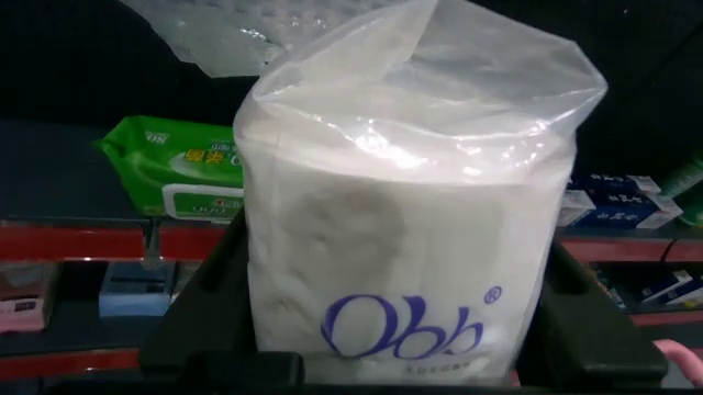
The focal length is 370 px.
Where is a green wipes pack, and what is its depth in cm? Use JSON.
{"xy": [174, 159], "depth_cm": 32.7}
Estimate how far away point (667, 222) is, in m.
0.666
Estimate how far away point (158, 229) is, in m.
0.392
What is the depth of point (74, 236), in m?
0.377
